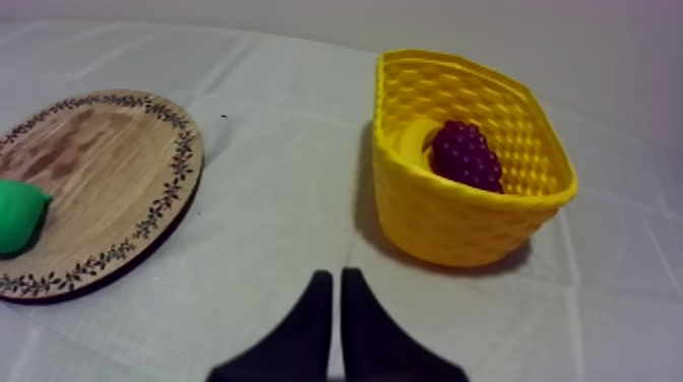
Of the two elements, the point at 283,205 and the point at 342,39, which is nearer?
the point at 283,205

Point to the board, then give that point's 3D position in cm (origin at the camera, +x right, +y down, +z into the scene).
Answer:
(101, 173), at (-25.6, -2.0, 34.4)

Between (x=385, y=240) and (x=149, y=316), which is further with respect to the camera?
(x=385, y=240)

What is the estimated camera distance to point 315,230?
346 mm

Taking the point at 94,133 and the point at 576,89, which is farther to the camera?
the point at 576,89

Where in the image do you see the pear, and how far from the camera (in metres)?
[19,215], 0.247 metres

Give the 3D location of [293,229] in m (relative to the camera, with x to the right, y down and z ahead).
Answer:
(-0.052, 0.032, 0.343)

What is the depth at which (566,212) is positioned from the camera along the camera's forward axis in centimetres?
42.0

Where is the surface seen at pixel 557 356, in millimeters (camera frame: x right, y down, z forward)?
(176, 140, 286)

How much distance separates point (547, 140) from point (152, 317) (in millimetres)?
384

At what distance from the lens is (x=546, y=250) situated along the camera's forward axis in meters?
0.37

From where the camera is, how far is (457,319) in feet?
0.99

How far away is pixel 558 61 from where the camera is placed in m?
0.58

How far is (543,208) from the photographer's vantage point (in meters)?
0.27

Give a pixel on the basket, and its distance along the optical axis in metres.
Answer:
(448, 224), 0.288 metres

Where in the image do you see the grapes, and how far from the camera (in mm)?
(464, 153), 392 mm

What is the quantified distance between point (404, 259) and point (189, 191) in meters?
0.20

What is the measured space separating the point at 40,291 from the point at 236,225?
185mm

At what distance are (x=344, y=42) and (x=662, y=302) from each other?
0.60 metres

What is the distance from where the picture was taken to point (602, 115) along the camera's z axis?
2.021ft

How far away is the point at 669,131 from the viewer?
610mm
